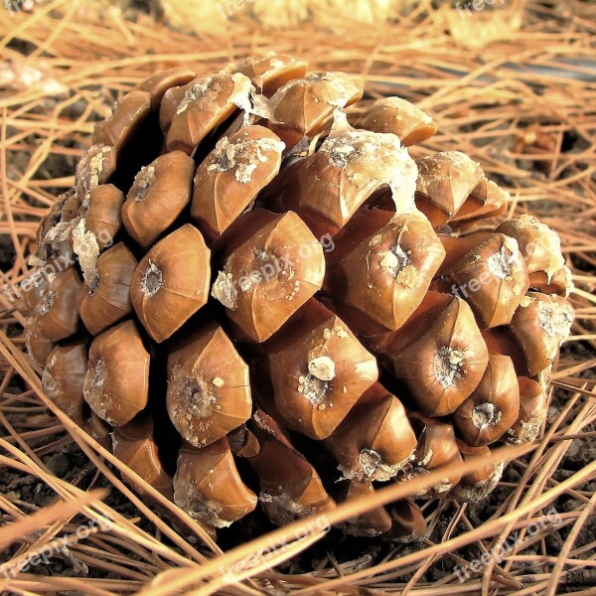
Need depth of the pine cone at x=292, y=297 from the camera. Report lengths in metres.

0.201 m

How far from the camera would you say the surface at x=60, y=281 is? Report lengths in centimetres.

23.0 cm

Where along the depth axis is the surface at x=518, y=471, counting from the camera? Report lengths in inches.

10.1 in

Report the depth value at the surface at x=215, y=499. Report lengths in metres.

0.213 m

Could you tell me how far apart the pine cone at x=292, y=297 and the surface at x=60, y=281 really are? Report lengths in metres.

0.057 m

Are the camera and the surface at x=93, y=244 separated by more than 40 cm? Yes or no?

no

